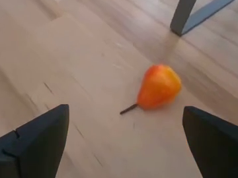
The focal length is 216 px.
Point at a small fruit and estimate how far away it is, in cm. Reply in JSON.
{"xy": [160, 86], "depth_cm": 15.5}
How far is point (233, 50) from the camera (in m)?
0.220
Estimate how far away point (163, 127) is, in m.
0.164
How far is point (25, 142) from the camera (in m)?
0.066
